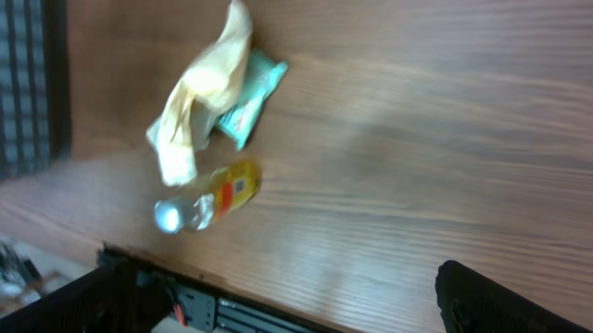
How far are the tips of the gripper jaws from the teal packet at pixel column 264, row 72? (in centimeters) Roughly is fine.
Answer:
31 centimeters
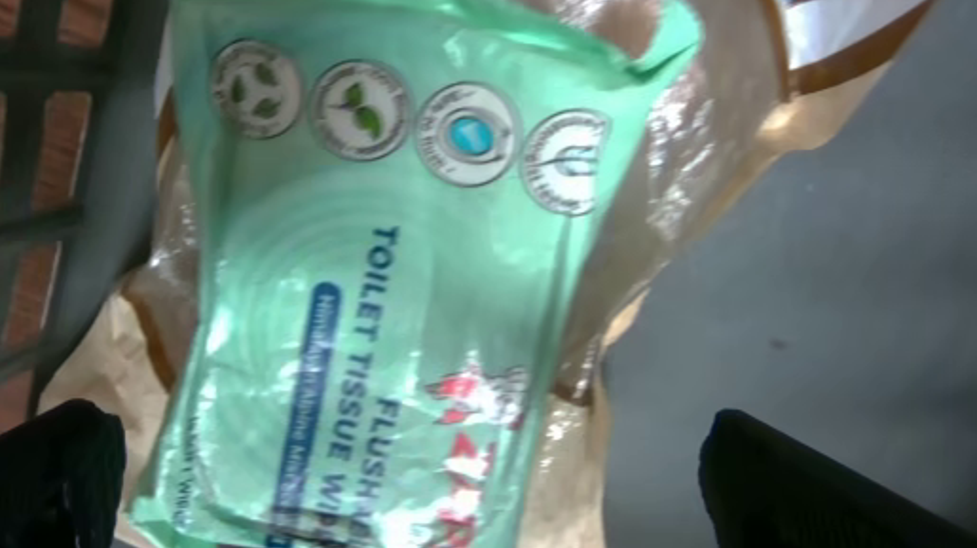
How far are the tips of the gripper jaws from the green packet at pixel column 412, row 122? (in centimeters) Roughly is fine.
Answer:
5 centimeters
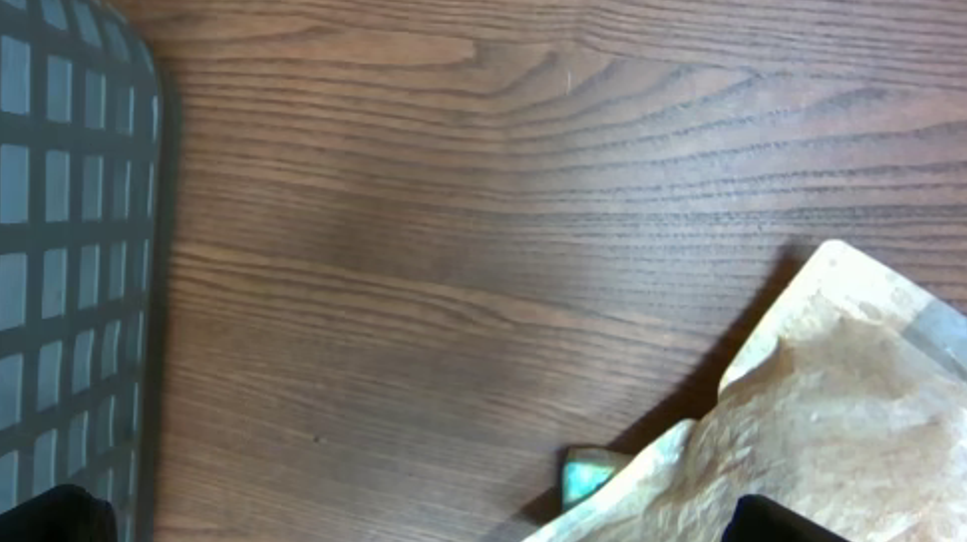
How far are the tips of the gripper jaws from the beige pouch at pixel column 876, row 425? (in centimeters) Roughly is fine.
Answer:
22 centimeters
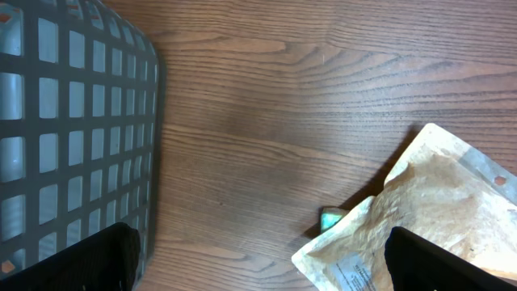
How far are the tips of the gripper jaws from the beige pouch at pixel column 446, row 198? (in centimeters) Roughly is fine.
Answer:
22 centimeters
